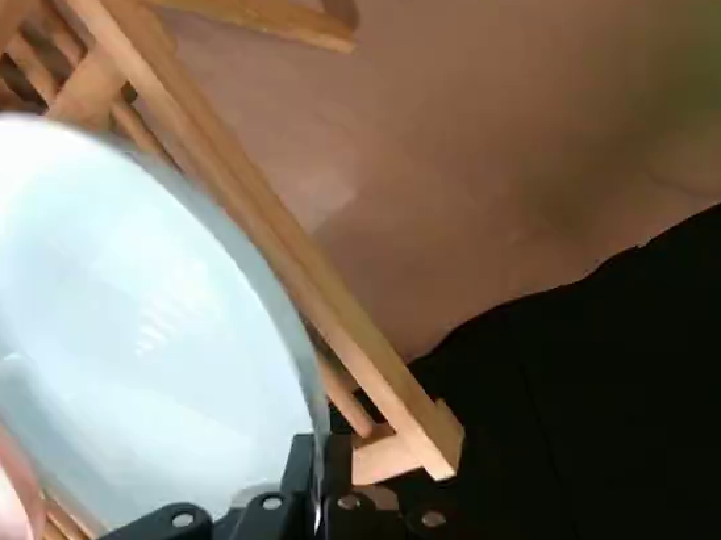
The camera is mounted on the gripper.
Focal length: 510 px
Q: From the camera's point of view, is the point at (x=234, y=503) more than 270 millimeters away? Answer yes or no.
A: no
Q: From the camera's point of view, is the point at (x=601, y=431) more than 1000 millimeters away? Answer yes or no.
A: no
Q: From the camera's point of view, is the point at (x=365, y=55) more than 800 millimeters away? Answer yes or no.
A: no
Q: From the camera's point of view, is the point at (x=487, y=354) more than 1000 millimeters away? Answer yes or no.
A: no
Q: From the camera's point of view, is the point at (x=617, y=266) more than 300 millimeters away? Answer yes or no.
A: yes
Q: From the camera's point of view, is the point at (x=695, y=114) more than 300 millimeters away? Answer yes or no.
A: yes
